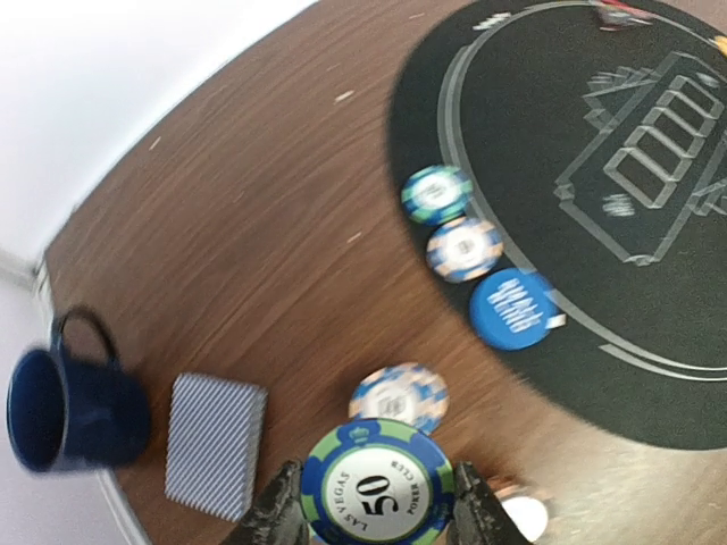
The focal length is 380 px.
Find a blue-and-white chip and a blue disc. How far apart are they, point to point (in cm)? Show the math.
Blue-and-white chip: pixel (398, 397), depth ~ 18.9 cm
Blue disc: pixel (517, 309), depth ~ 21.5 cm
Offset in the image plane ~ 8.4 cm
Depth offset = 21.5 - 18.9 = 2.6 cm
Distance = sqrt(offset in the image plane**2 + depth offset**2) = sqrt(8.4**2 + 2.6**2) = 8.8 cm
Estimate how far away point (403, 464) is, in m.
0.086
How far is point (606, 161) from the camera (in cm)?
23.7
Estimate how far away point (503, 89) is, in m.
0.275
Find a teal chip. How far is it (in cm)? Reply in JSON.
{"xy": [437, 193], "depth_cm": 24.7}
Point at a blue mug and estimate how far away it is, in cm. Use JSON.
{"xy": [68, 409], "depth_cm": 16.8}
